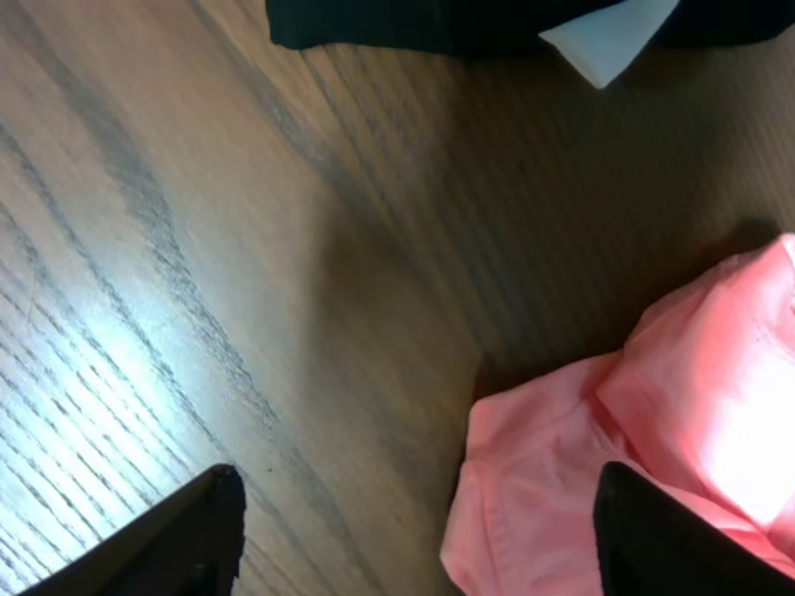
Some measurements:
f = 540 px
Direction check: does moving the black fabric at pixel (458, 34) to the pink cloth at pixel (721, 405) mean going left or right in the image? Answer: right
Would a 10 centimetres advance along the gripper axis move the fingertips beyond the level of the pink cloth at pixel (721, 405)? Answer: yep
If we drive the gripper forward 5 centimetres, do the fingertips go past the point where they'd be even with the black fabric at pixel (458, 34)? Answer: nope
